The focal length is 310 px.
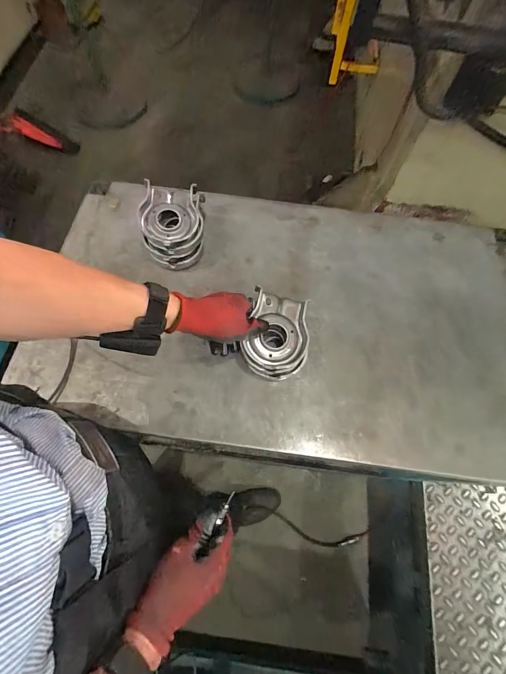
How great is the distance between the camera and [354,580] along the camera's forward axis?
1.000 meters

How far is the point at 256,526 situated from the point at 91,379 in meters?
0.939

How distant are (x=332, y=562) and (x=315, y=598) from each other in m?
0.117

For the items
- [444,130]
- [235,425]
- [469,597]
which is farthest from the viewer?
[469,597]

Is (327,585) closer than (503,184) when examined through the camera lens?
No

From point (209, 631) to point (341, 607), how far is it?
1.382 ft

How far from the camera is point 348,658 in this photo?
943 mm

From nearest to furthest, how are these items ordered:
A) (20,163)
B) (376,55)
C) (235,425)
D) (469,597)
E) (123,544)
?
(123,544), (235,425), (469,597), (376,55), (20,163)

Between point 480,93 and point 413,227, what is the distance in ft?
0.795

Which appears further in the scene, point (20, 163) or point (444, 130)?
point (20, 163)

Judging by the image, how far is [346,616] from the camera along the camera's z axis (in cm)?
95.8

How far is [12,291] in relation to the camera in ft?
0.845

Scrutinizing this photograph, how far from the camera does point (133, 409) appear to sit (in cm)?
49.4

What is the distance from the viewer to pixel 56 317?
0.939ft

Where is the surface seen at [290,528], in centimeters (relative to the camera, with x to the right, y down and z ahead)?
(13.6, 70.1, 113.6)

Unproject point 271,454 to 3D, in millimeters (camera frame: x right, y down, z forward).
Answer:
(63, 396, 1050)

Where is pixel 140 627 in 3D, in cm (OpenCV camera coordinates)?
(-11.3, 29.4, 31.3)

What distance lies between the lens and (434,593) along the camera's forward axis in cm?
76.1

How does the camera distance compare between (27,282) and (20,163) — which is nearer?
(27,282)

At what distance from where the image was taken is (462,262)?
620 millimetres

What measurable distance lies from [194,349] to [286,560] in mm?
952

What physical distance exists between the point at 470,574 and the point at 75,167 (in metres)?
2.431

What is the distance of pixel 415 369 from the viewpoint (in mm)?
566
